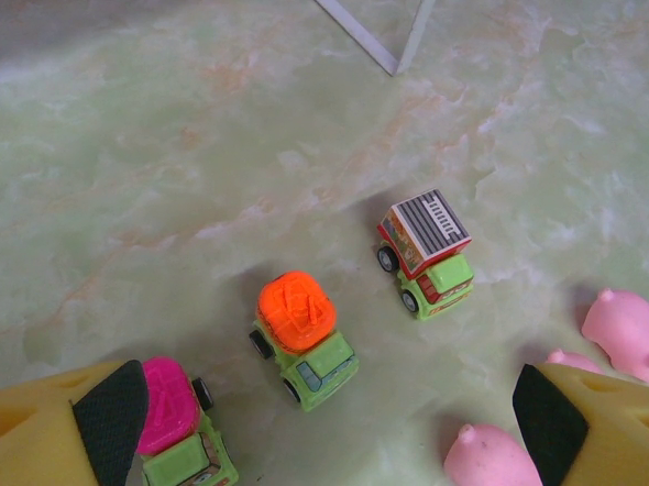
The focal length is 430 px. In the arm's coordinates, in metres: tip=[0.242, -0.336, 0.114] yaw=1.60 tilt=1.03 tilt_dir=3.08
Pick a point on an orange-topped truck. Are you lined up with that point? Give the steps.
Orange-topped truck: at (295, 331)
Where the gripper would land if it went straight down: (298, 403)
Gap right in the picture ≈ -0.004 m
Gap up in the picture ≈ 0.022 m
Picture right, in the arm's axes = (cos(yaw), sin(yaw)) = (cos(1.60), sin(1.60)) = (-0.029, 1.000)
Picture up, in the arm's axes = (-sin(yaw), cos(yaw)) = (-1.000, -0.029)
Move = gap right · picture right + gap up · picture up = -0.004 · (-0.029, 1.000) + 0.022 · (-1.000, -0.029) = (-0.022, -0.005) m
Goal = tip + move = (0.242, -0.336) + (-0.022, -0.005) = (0.220, -0.341) m
Length of the move = √((-0.022)² + (-0.005)²) = 0.023 m
Lined up (within 0.02 m)? 0.023 ≥ 0.02, so no
